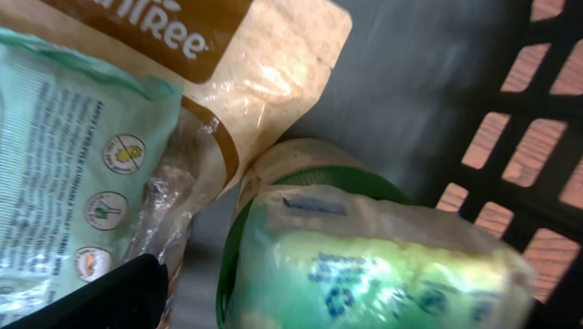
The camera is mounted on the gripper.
further back: point (51,199) or point (527,83): Point (527,83)
estimated depth of point (564,152): 0.102 m
greater camera distance (point (291,61), point (413,165)): Point (413,165)
point (189,170) depth: 0.129 m
